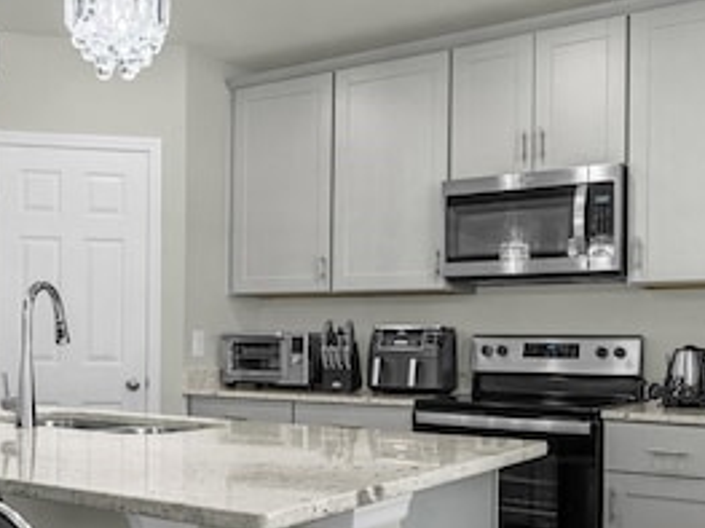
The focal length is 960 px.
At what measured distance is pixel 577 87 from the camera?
4.06 m

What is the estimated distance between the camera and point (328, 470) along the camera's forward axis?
1.73 meters

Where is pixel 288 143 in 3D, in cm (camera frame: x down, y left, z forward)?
(-59, 33, 484)

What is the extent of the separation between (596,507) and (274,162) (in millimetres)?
2366

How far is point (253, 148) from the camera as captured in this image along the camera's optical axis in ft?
16.3

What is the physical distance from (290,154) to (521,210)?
4.26 ft

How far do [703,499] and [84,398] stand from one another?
2797 mm

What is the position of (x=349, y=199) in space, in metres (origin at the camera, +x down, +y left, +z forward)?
(-0.30, 0.02, 4.62)

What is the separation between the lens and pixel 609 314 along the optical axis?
4199mm

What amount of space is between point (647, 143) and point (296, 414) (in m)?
1.90

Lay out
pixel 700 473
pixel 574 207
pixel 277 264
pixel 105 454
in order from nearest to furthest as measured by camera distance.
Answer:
pixel 105 454 → pixel 700 473 → pixel 574 207 → pixel 277 264

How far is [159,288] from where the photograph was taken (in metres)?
4.66

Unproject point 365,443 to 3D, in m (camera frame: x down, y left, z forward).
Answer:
(0.42, -0.03, 2.18)

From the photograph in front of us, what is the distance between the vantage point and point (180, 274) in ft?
15.4

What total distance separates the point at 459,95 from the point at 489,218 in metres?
0.59

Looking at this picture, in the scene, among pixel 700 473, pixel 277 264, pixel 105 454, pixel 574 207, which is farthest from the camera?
pixel 277 264

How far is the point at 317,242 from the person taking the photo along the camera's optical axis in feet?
15.4

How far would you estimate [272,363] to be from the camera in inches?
184

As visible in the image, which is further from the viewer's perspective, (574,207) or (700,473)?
(574,207)

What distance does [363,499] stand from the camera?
1.49 metres

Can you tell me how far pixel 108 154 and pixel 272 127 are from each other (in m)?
0.82

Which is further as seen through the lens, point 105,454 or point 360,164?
point 360,164

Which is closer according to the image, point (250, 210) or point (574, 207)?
point (574, 207)
